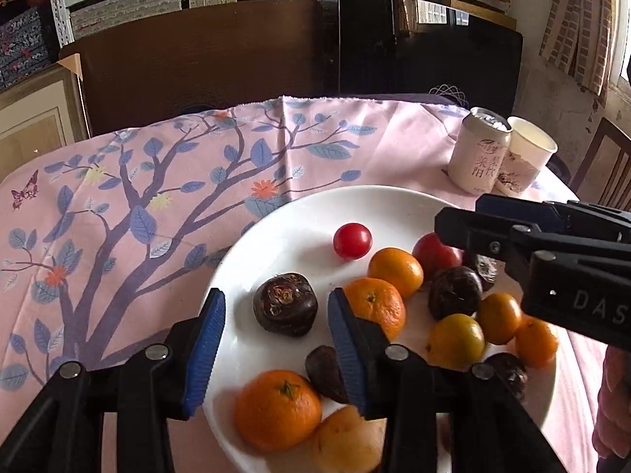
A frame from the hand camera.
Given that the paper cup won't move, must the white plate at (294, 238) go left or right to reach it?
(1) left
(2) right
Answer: 2
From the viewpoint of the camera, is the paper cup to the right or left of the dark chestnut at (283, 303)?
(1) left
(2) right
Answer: 2
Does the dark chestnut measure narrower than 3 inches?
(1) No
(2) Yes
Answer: 2
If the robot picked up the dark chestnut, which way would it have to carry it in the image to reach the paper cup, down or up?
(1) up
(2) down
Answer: 1
